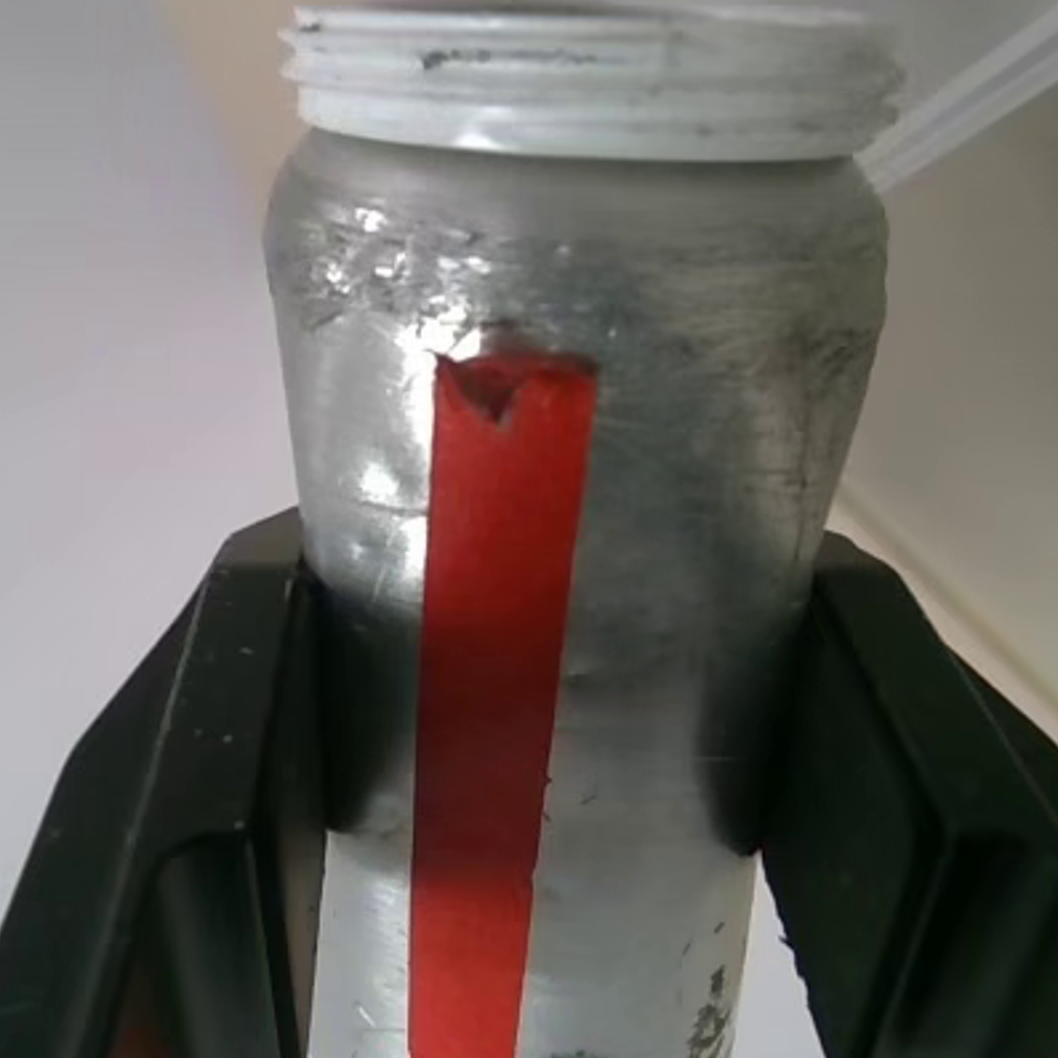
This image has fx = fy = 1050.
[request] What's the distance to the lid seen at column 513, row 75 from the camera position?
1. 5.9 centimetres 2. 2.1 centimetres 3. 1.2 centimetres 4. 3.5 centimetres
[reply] 1
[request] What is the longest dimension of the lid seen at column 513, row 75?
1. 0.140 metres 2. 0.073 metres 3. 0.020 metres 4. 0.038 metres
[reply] 4
